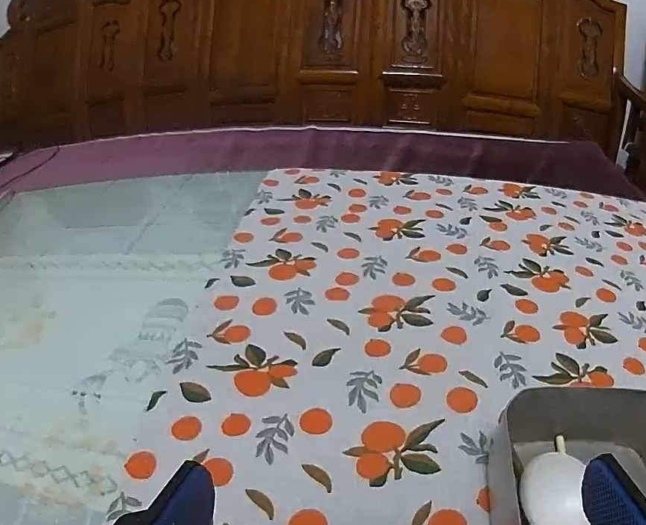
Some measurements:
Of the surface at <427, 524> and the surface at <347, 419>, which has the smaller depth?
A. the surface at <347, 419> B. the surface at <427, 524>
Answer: B
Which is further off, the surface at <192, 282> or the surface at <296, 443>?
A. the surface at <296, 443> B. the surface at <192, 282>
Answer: B
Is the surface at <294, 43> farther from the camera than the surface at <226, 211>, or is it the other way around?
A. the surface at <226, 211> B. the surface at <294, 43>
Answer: B
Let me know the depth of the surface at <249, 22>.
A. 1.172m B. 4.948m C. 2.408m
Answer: A
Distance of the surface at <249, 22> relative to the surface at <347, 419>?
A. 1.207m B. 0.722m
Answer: A
